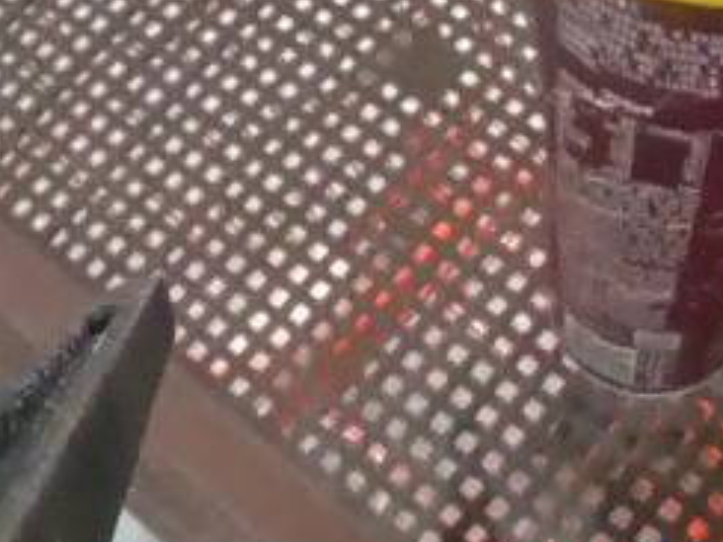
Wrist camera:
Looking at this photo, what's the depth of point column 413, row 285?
33.2 cm
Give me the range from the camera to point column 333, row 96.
36.1 cm
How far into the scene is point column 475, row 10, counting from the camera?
35.8 cm
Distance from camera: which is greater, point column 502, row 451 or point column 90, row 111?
Point column 90, row 111
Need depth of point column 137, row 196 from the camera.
36.5 cm
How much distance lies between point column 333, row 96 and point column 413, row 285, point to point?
7.8 cm
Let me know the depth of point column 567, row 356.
30.7 cm
